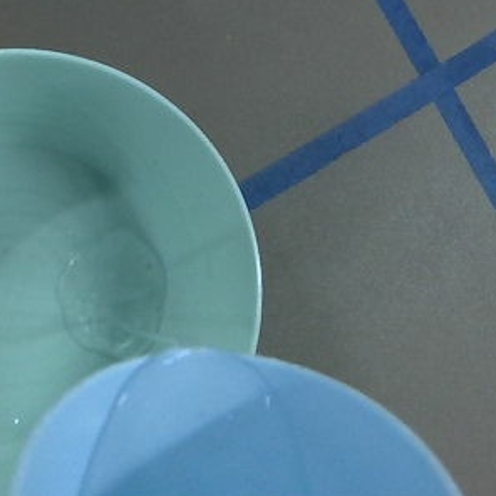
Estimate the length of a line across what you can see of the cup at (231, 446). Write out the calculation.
True size: about 8.6 cm
Edge pixels: (27, 446), (426, 446)
Size in the image = 426 - 27 = 399 px
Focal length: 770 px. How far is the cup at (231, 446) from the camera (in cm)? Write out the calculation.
Depth = focal length * true size / size in the image = 770 * 8.6 / 399 = 16.6 cm
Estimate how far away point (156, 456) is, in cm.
17.5
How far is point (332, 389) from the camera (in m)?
0.17
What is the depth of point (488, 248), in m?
0.27
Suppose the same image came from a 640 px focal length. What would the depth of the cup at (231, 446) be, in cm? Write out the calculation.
Depth = focal length * true size / size in the image = 640 * 8.6 / 399 = 13.8 cm
